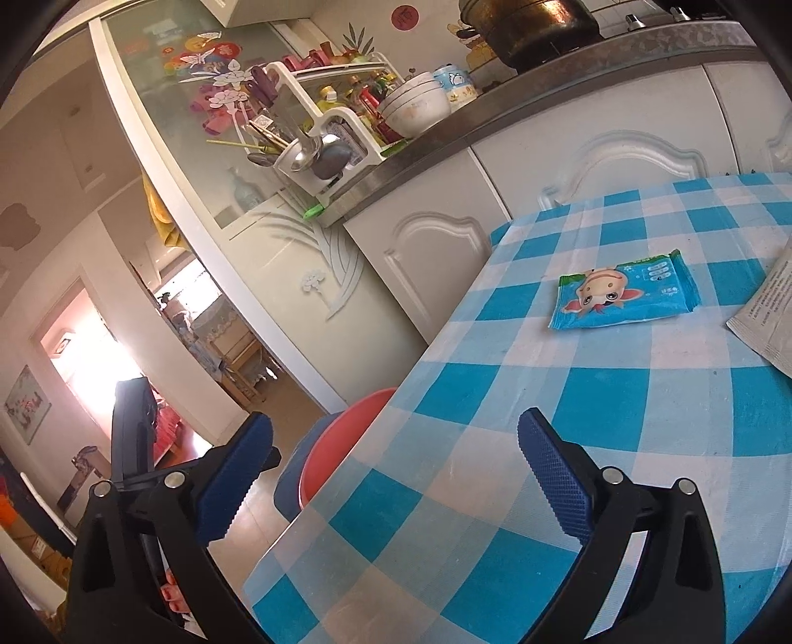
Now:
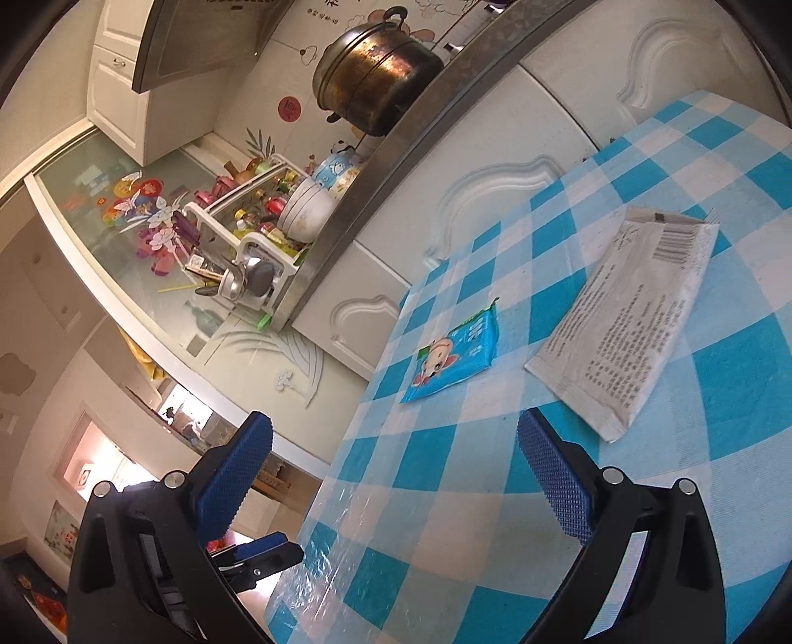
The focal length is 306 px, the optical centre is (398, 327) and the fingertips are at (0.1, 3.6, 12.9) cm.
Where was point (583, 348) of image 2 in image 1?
[788, 323]
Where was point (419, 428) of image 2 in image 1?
[583, 365]
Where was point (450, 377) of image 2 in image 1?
[637, 311]
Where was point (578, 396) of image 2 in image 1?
[787, 364]
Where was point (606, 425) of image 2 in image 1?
out of view
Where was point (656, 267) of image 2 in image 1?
out of view
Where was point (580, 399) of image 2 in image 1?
[790, 367]
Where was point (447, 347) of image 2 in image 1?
[620, 280]
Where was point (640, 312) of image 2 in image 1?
out of view
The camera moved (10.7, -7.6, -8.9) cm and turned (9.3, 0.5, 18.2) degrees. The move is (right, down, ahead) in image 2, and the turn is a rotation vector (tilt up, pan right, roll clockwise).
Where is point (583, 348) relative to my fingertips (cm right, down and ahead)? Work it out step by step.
Same point in image 1: (788, 323)
Lens distortion: too large to triangulate
Depth by eye ≈ 15.0 cm
Right of the camera ≈ 10.5 cm
Down from the camera ≈ 1.2 cm
From the fingertips = (right, down, depth) − fingertips = (10.5, 1.2, 15.0) − (0.1, 3.6, 12.9) = (10.4, -2.4, 2.1) cm
Would closing now pinch that exact spot? no
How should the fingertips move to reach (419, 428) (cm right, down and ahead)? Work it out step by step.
Same point in image 1: (583, 365)
Lens distortion: too large to triangulate
Depth by eye ≈ 25.8 cm
Right of the camera ≈ 1.9 cm
Down from the camera ≈ 8.8 cm
From the fingertips = (right, down, depth) − fingertips = (1.9, 8.8, 25.8) − (0.1, 3.6, 12.9) = (1.8, 5.2, 12.9) cm
Would closing now pinch that exact spot? no
